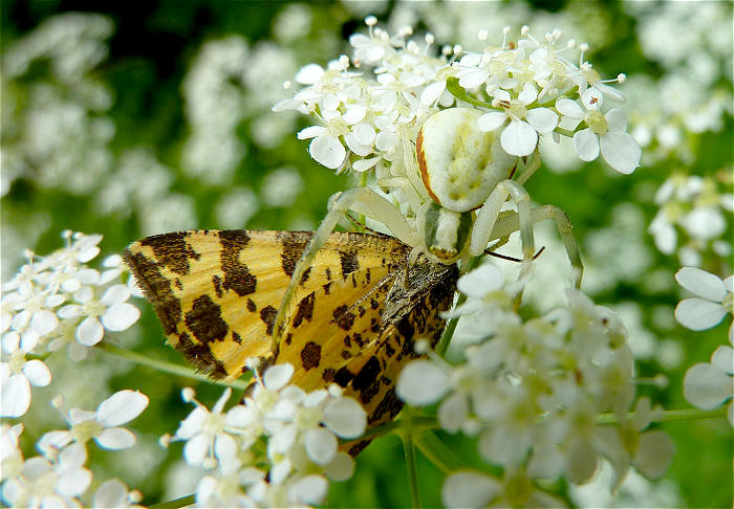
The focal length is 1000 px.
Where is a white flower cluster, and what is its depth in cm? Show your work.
Position in the image: (462, 80)
Opposite edges: (277, 105), (620, 98)
Apparent span = sqrt((620 - 277)^2 + (105 - 98)^2) = 343 px
Real span ≈ 2.1 cm
Distance from the camera = focal length * real span / apparent span = 1000 * 2.1 / 343 = 6.1 cm
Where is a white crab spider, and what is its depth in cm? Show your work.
Position in the image: (450, 198)
Opposite edges: (320, 225), (559, 208)
Apparent span = sqrt((559 - 320)^2 + (225 - 208)^2) = 240 px
Real span ≈ 1.4 cm
Distance from the camera = focal length * real span / apparent span = 1000 * 1.4 / 240 = 5.8 cm
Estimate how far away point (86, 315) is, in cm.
6.7
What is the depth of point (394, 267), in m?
0.06
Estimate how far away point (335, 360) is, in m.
0.06
